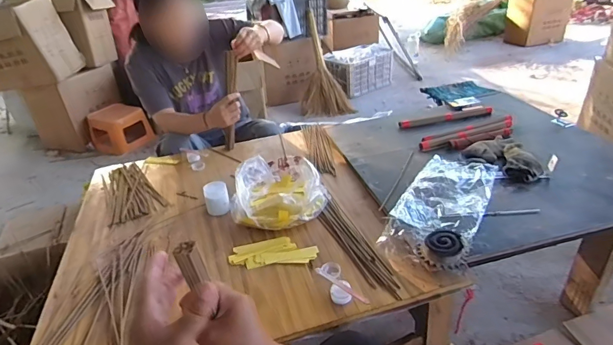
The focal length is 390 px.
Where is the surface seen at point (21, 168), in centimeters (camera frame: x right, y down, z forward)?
(-149.5, -2.3, 206.1)

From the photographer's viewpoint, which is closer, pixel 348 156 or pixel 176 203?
pixel 176 203

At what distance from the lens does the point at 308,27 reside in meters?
2.442

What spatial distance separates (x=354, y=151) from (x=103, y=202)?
26.84 inches

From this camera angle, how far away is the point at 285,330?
2.134 ft

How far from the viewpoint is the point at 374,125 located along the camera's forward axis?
127.0 cm

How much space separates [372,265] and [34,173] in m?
1.992

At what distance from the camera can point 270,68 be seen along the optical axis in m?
2.580

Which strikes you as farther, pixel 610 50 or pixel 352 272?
pixel 610 50

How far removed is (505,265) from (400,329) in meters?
0.421

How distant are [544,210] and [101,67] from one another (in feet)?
7.496

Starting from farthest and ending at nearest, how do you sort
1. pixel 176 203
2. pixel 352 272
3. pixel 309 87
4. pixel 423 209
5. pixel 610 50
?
pixel 309 87, pixel 610 50, pixel 176 203, pixel 423 209, pixel 352 272

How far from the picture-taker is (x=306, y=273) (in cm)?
75.7

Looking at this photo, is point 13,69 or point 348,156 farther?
point 13,69

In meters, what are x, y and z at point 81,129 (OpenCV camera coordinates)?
(-1.240, -0.235, 2.163)

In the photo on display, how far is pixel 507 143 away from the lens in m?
1.047

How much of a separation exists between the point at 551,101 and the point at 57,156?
2.932 metres

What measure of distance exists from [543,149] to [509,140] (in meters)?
0.084

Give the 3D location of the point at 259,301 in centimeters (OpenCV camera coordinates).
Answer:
(-8.4, 23.2, 70.8)

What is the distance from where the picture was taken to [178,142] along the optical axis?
1.255 m

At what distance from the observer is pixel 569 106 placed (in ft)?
7.607

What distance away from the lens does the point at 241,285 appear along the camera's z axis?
2.423ft

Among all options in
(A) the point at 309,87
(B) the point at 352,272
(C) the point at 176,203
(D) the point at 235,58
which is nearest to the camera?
(B) the point at 352,272
